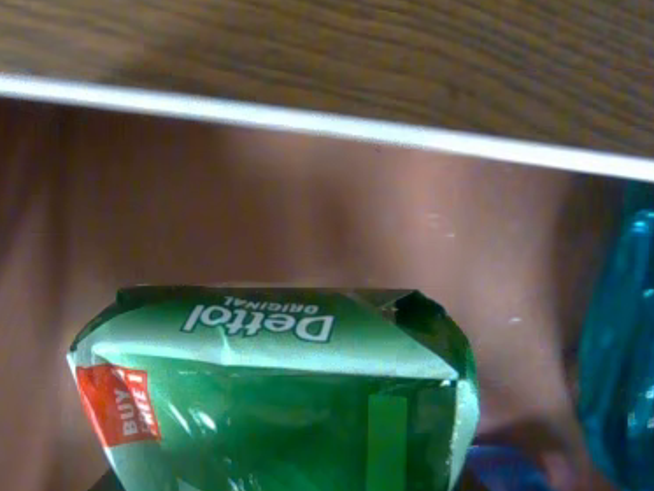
1. What is the Euclidean distance between point (x=498, y=372) and point (x=13, y=376), in centimetres?
14.7 cm
2. Need the camera-distance difference: point (x=130, y=199) minus point (x=184, y=318). Answer in centimetres.
8.9 cm
3. Tell me how far into the scene point (x=279, y=344) sits, measured from the camera. Answer in centimetres.
6.4 cm
4. distance camera point (x=302, y=100)
Answer in centimetres.
15.4 cm
5. Depth reading at point (x=498, y=372), in centimetres?
17.3 cm
6. Point (x=262, y=279) is less than 10 cm from camera, true?
No
7. Checking: how far is point (x=13, y=376) from my camera right now, in centimetres?
16.3 cm
